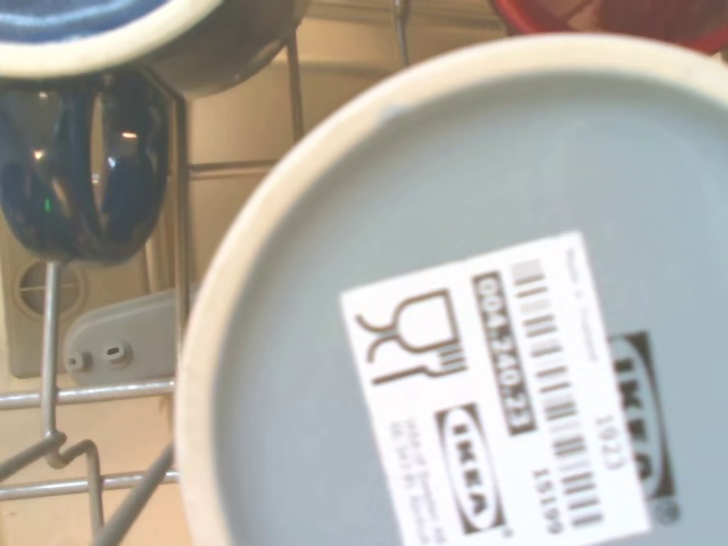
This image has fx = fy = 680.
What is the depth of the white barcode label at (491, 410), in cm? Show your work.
Actual span ≈ 2.7 cm
Edges: (376, 438), (615, 381)
Span in pixels = √((615 − 376)² + (438 − 381)²) = 246 px
Distance from the camera = focal length × actual span ÷ span in pixels = 680 × 2.7 ÷ 246 = 7.5 cm
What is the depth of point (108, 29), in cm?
10.2
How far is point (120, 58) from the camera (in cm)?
10.3
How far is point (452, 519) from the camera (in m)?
0.074
